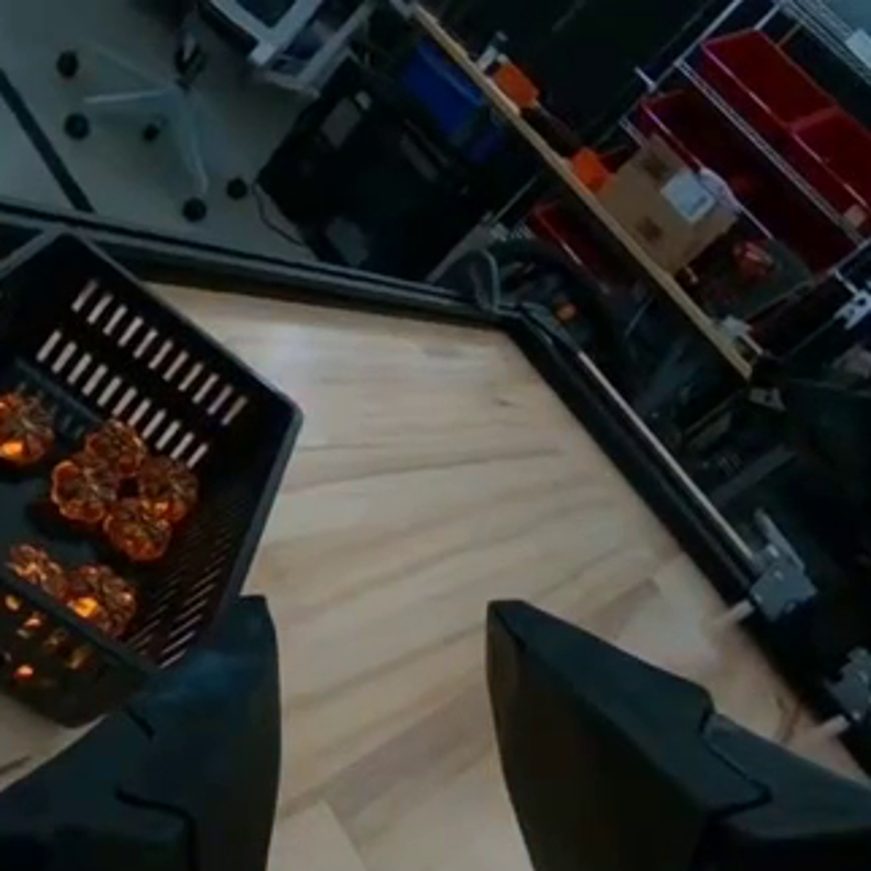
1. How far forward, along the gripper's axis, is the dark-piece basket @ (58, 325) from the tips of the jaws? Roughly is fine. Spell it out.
nine inches
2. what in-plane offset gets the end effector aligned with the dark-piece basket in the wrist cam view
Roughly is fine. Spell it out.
left by four inches / up by zero inches
